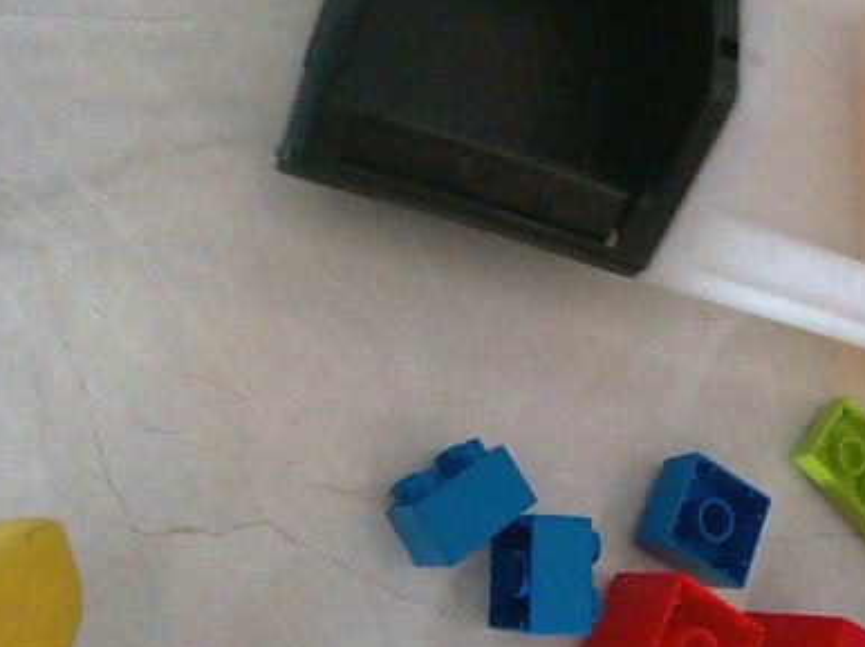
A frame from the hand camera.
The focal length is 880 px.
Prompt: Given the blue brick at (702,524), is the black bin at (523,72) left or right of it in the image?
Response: Left

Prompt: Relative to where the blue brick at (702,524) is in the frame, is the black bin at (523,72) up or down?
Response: Up

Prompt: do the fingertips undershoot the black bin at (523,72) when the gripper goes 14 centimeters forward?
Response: Yes

